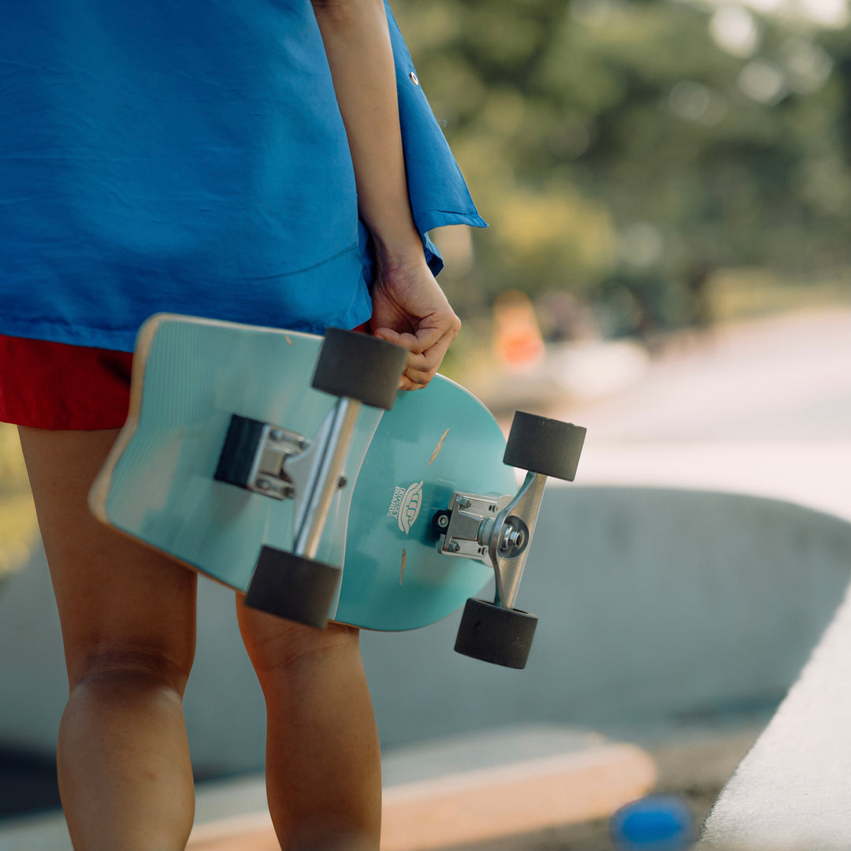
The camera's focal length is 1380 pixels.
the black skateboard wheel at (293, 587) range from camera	112 cm.
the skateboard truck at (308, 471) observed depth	117 cm.
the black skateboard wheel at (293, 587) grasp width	5 cm.
